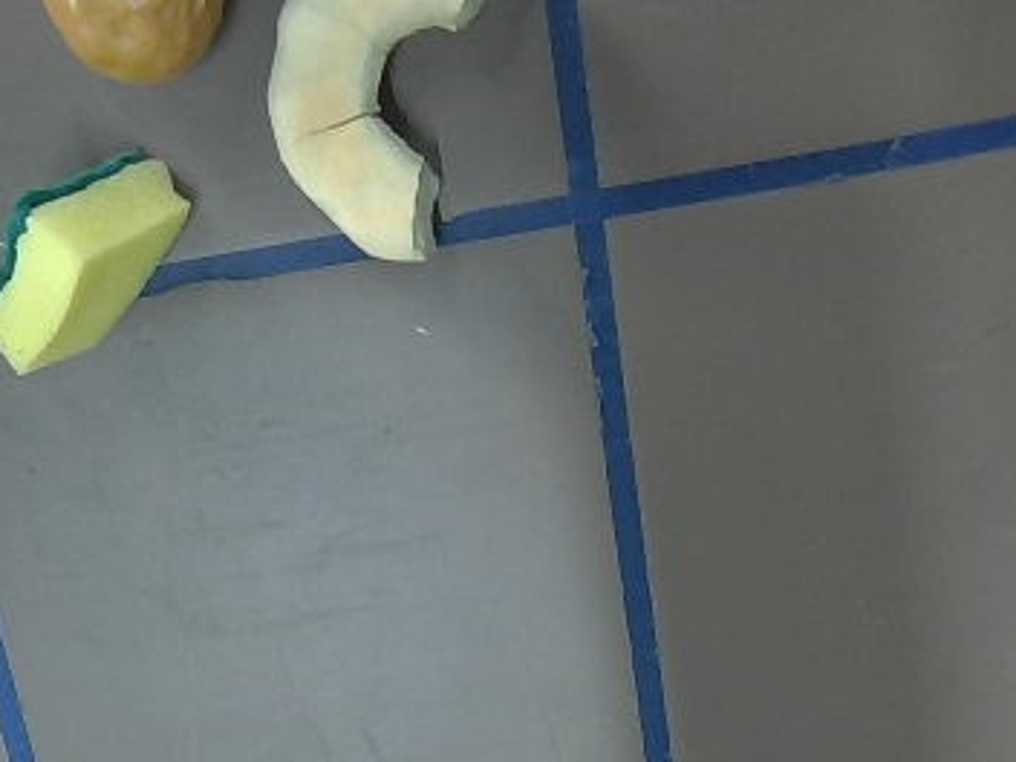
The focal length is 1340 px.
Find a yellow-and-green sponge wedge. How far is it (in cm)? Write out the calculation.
Position in the image: (85, 238)
Opposite edges: (5, 357), (141, 153)
Size in pixels = √((141 - 5)² + (357 - 153)²) = 245 px
Actual size ≈ 8.0 cm
Distance = focal length × actual size / size in pixels = 1340 × 8.0 / 245 = 43.8 cm
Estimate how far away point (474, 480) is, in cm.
46.3
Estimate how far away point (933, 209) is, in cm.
43.4
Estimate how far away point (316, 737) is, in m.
0.485
